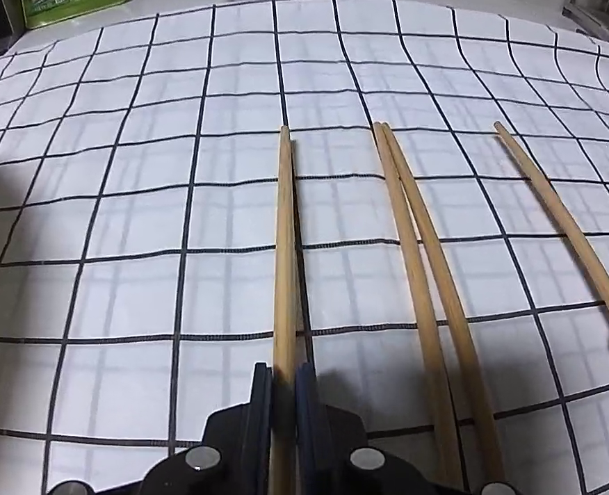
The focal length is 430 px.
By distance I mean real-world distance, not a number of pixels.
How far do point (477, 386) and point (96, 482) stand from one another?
132mm

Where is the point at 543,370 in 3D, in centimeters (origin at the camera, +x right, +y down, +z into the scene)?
(9.2, 4.6, 13.9)

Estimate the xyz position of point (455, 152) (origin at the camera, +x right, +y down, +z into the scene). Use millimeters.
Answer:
(81, -51, 215)

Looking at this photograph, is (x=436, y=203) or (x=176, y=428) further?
(x=436, y=203)

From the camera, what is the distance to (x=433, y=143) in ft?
0.71

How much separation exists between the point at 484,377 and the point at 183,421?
0.347ft

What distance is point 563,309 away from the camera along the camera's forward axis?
0.16 meters

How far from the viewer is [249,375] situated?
13.8cm

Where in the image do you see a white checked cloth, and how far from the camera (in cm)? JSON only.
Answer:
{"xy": [423, 81], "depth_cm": 26.0}

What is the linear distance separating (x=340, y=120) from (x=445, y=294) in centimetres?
11.7

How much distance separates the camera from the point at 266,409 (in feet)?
0.31

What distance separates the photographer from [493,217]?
0.613 ft

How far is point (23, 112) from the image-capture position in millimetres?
239

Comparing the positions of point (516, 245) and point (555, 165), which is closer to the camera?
point (516, 245)

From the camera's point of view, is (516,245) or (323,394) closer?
(323,394)

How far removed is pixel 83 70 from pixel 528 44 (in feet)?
1.14

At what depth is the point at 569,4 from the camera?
407mm

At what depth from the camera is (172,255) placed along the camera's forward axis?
168 millimetres
